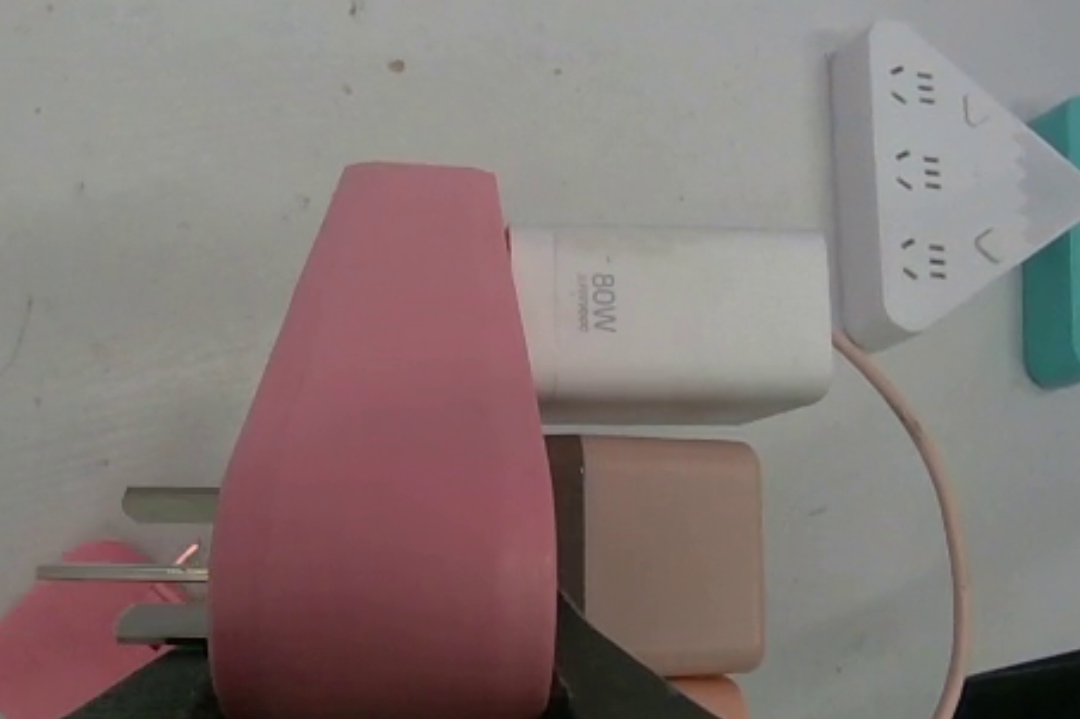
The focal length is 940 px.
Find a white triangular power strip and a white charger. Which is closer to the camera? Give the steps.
White triangular power strip: at (952, 192), depth ≈ 41.3 cm
White charger: at (653, 328), depth ≈ 15.5 cm
Comparison: 15.5 < 41.3
Answer: white charger
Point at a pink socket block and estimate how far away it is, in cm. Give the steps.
Pixel: (383, 617)
Endpoints: (216, 568), (553, 568)
Apparent span = 553 − 216 = 337 px
Actual span ≈ 3.0 cm
Distance from the camera = focal length × actual span ÷ apparent span = 940 × 3.0 ÷ 337 = 8.4 cm
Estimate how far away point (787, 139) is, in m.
0.429
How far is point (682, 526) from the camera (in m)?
0.155
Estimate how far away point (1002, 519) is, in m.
0.443
